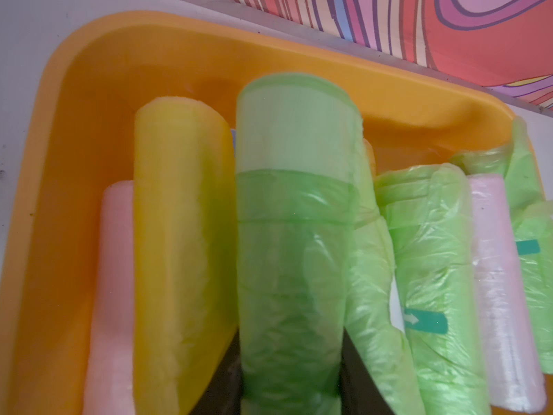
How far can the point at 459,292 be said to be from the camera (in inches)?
4.61

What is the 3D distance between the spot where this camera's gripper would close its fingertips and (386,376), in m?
0.05

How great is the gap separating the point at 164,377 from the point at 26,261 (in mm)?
67

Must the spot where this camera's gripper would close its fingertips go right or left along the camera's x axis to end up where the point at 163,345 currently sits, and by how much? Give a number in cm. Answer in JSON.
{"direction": "left", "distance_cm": 4.5}

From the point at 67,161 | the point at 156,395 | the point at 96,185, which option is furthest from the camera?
the point at 96,185

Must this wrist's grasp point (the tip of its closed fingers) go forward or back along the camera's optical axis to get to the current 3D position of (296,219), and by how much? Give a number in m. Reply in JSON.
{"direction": "back", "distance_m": 0.027}

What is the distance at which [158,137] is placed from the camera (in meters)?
0.10

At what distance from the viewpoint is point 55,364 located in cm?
10.5

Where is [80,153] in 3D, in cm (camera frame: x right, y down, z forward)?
(-9.8, -2.5, 12.0)

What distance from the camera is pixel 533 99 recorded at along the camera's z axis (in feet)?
1.20

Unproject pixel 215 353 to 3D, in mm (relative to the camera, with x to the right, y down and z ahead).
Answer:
(-23, 51, 88)

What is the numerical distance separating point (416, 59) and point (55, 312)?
16.47 inches

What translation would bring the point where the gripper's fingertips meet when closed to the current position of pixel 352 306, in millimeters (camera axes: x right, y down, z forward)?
(31, -7, 8)

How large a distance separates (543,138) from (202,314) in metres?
0.52

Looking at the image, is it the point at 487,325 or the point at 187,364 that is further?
the point at 487,325

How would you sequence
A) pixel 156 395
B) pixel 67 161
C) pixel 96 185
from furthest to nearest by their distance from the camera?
pixel 96 185
pixel 67 161
pixel 156 395

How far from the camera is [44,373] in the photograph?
0.326ft

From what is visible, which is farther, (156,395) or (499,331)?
(499,331)

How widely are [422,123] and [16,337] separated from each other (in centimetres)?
29.2

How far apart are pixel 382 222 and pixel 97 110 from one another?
0.16 m

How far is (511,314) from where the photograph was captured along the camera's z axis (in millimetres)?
135

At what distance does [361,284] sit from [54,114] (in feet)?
0.50

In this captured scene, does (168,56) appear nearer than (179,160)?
No

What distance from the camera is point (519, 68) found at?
1.027 feet

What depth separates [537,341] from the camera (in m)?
0.15

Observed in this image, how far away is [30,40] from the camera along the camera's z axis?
171 mm

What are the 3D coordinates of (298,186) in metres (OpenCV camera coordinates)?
(0.007, -0.006, 0.069)
